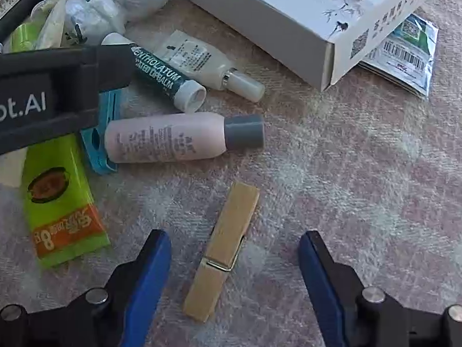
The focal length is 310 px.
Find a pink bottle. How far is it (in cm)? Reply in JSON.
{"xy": [198, 136], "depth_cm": 12.5}
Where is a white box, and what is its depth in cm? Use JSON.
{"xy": [317, 5], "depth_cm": 10.7}
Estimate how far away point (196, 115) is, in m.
0.129
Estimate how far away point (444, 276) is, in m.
0.111
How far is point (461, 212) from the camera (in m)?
0.119
